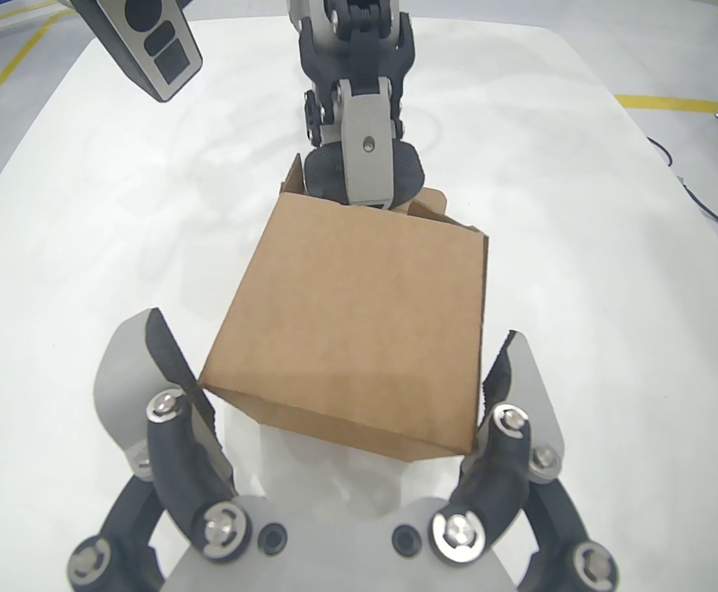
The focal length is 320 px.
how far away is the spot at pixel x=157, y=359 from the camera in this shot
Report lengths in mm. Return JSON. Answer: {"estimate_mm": 81}
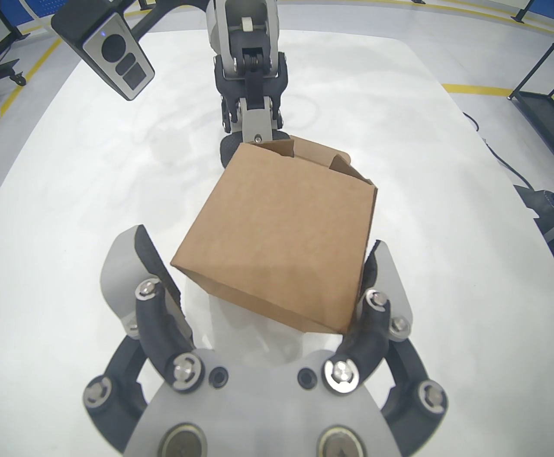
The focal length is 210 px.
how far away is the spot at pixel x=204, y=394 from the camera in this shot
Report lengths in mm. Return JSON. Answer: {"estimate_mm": 52}
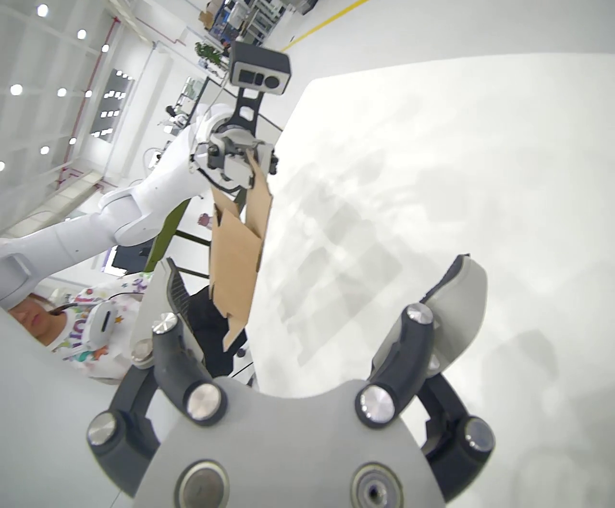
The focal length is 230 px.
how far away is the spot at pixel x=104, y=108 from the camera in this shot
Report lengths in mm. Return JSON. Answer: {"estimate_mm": 4991}
